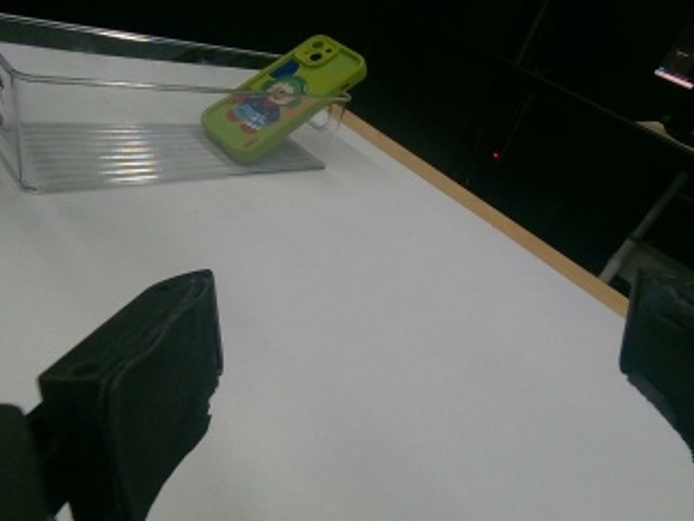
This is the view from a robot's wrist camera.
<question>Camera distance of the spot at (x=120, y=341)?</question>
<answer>Maybe 6.7 centimeters.</answer>
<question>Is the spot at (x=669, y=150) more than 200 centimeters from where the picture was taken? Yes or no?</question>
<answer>no</answer>
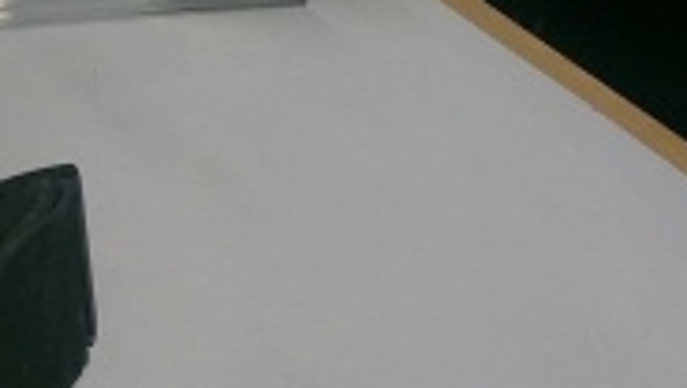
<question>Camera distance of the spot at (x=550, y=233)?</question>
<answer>Maybe 36.2 centimeters.</answer>
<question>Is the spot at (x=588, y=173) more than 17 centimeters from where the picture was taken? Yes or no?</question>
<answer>yes</answer>
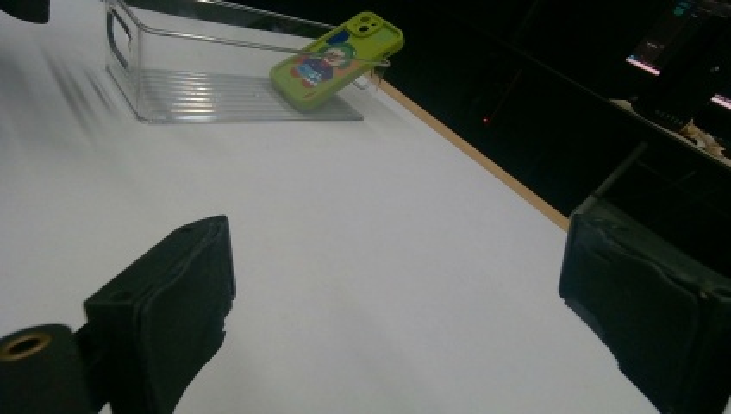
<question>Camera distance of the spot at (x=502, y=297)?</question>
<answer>Maybe 29.5 centimeters.</answer>
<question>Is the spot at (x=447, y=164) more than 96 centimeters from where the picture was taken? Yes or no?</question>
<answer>no</answer>
